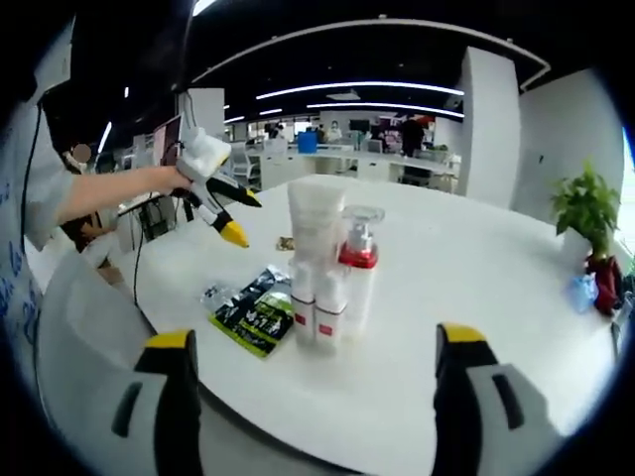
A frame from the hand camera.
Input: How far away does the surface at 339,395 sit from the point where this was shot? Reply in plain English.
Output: It's 0.171 m away.
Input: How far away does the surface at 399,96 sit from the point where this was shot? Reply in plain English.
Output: It's 4.224 m away.
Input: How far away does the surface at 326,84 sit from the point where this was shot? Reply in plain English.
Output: It's 3.876 m away.
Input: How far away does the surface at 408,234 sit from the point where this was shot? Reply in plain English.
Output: It's 0.502 m away.
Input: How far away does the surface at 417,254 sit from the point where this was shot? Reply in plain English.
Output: It's 0.417 m away.
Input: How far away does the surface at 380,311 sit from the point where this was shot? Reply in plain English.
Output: It's 0.281 m away.
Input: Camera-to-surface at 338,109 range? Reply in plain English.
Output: 5.408 m, roughly.
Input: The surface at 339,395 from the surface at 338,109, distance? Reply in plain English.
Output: About 6.623 m.
